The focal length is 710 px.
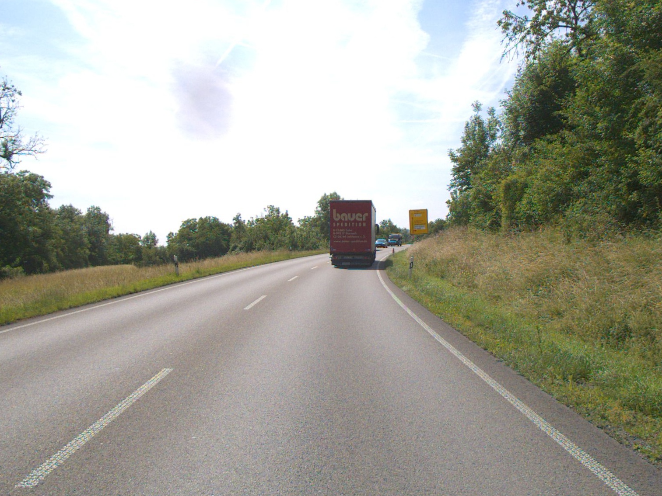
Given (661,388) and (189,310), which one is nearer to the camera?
(661,388)

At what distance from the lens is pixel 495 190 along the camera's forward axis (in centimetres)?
2864

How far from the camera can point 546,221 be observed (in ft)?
79.5

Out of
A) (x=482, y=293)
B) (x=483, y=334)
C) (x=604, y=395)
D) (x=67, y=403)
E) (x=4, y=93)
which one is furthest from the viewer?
(x=4, y=93)

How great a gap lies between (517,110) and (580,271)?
1955cm

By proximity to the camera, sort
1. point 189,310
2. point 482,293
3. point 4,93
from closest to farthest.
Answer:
point 189,310 → point 482,293 → point 4,93

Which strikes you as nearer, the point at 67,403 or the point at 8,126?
the point at 67,403

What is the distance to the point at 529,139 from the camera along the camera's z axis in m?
31.9

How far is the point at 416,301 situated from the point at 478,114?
84.5 feet

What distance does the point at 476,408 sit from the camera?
6.68 meters

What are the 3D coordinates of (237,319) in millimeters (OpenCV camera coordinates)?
(-1878, 1357, 14161)

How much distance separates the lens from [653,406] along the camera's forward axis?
697 centimetres

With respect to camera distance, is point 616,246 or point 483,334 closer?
point 483,334

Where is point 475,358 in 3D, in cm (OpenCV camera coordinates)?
(197, 144, 963)

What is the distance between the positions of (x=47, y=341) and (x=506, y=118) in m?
26.0

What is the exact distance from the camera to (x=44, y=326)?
1316 cm

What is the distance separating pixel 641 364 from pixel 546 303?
6602mm

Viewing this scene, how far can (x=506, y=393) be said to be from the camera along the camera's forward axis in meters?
7.34

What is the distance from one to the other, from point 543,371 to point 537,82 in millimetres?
24327

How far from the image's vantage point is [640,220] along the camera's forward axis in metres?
17.4

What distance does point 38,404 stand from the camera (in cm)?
680

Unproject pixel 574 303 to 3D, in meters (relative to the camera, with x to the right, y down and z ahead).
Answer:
(5.01, 1.10, 14.56)

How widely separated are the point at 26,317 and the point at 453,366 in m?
9.70
